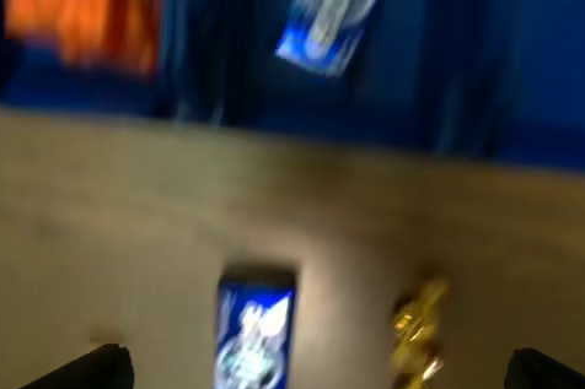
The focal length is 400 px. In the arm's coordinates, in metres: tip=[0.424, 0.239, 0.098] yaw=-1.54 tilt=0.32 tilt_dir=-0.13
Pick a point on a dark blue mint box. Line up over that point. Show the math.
Dark blue mint box: pixel (256, 306)
Spot straight below the gripper: (315, 244)
Error right in the image: about -0.027 m
Error up in the image: about -0.024 m
Image right, in the arm's axes = (cos(yaw), sin(yaw)) = (cos(-1.54), sin(-1.54)) = (0.031, -1.000)
Image up, in the arm's axes = (-sin(yaw), cos(yaw)) = (1.000, 0.031)
Move = error right * image right + error up * image up = -0.027 * (0.031, -1.000) + (-0.024) * (1.000, 0.031) = (-0.025, 0.026) m
New position = tip + move = (0.424, 0.239) + (-0.025, 0.026) = (0.399, 0.265) m
Length of the move = sqrt((-0.025)^2 + 0.026^2) = 0.036 m
Lined up already (within 0.02 m)? 0.036 >= 0.02, so no
